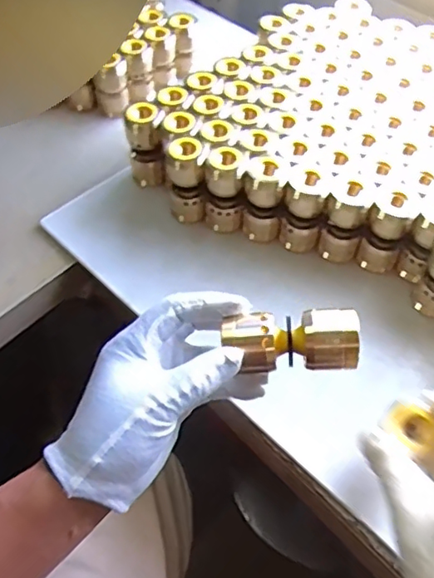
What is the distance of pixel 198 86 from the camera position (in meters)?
0.61

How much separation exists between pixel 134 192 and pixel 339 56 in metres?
0.29

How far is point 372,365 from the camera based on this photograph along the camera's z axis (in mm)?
523

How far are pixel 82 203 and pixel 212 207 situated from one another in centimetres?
15.1

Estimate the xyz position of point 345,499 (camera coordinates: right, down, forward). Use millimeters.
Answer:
(105, 172, 450)

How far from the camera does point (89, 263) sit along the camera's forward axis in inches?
22.94

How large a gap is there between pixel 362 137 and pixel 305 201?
3.94 inches

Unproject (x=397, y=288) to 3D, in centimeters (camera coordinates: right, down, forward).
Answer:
(18.8, -0.1, 56.9)

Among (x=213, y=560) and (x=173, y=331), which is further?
(x=213, y=560)

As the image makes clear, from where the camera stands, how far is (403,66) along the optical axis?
0.63 m

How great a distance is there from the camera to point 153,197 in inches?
24.97

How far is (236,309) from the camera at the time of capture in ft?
1.21

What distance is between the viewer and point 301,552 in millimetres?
1140

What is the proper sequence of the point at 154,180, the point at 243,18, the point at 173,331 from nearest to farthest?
the point at 173,331 → the point at 154,180 → the point at 243,18

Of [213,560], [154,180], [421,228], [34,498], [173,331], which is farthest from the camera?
[213,560]

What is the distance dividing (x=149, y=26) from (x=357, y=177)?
38.4 centimetres

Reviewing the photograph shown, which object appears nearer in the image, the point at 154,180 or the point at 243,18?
the point at 154,180

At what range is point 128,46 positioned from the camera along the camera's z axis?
0.69m

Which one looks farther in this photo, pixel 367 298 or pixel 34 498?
pixel 367 298

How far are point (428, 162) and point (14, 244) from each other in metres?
0.43

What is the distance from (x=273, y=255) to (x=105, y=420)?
1.066ft

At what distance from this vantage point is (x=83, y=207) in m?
0.62

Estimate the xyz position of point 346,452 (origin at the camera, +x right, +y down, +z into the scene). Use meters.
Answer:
(0.121, 0.153, 0.513)
